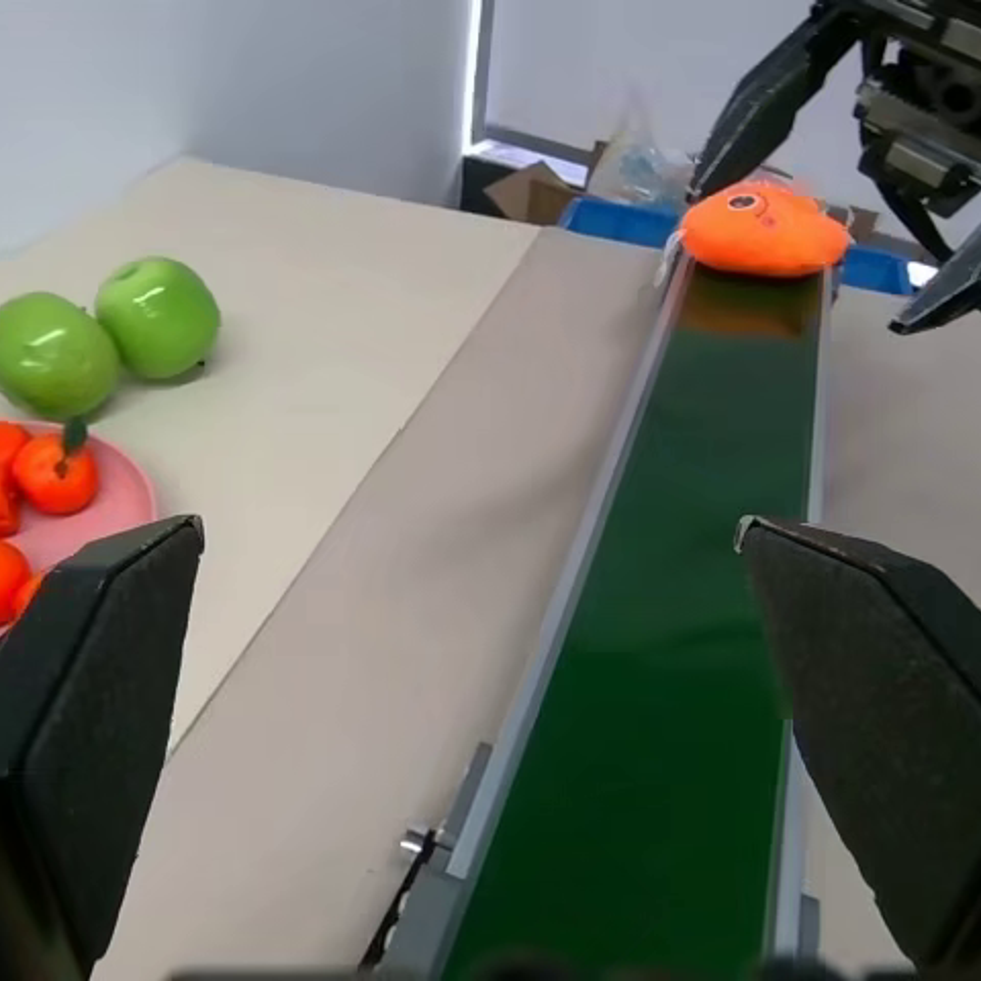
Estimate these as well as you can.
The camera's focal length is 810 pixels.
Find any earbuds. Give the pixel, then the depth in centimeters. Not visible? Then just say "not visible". not visible
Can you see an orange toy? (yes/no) Yes
